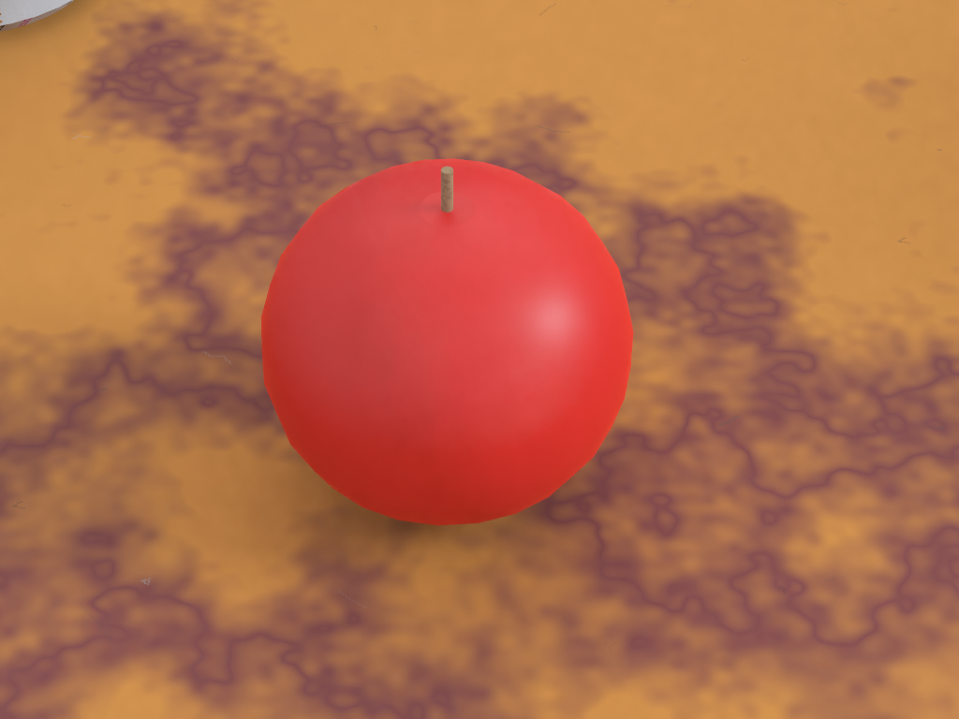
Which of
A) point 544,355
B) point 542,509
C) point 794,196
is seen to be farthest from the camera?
point 794,196

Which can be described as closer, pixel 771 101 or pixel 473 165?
pixel 473 165

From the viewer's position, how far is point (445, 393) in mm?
475

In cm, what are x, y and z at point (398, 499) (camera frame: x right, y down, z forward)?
(-1.7, 3.0, 49.3)

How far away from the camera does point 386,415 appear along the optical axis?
1.568 feet

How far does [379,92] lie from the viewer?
64.4 centimetres

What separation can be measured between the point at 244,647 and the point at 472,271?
95 mm

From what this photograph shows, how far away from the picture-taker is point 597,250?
1.640ft

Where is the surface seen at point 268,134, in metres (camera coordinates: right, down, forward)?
(-0.057, -0.061, 0.630)

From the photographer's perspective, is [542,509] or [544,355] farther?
[542,509]

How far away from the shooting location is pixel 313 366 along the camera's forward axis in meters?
0.48

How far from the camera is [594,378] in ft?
1.60

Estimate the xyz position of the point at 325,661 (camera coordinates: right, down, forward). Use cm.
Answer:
(-3.3, 6.4, 49.5)

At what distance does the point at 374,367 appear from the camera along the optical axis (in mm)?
477

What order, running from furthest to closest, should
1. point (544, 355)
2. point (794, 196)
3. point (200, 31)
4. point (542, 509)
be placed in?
point (200, 31)
point (794, 196)
point (542, 509)
point (544, 355)

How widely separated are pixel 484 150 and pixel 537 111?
0.02 m

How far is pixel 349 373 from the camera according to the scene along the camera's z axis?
479 mm

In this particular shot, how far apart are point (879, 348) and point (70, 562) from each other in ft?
0.66

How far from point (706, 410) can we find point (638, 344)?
0.091ft

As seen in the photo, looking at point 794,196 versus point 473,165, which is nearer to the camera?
point 473,165

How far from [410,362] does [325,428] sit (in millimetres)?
26

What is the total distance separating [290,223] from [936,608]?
19.7cm

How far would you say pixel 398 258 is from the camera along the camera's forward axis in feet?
1.57
